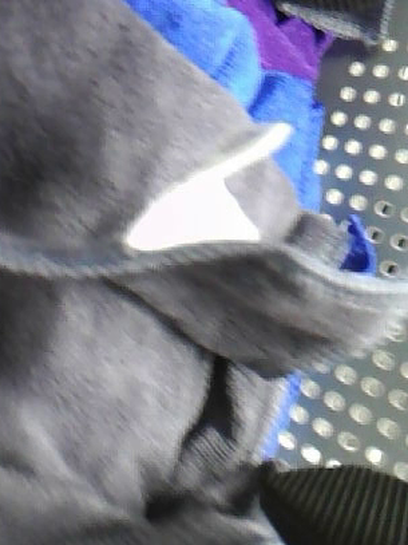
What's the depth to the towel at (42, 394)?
Roughly 15.0 centimeters.

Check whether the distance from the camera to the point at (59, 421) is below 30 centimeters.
Yes.

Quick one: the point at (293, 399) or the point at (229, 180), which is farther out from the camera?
The point at (293, 399).

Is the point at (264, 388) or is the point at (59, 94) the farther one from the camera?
The point at (264, 388).

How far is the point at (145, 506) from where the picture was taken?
Roughly 19.1 centimeters.

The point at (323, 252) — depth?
Roughly 20.7 centimeters.

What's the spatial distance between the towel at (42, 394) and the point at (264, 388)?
Roughly 7.9 centimeters.

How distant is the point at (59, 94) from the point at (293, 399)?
Roughly 16.6 centimeters.

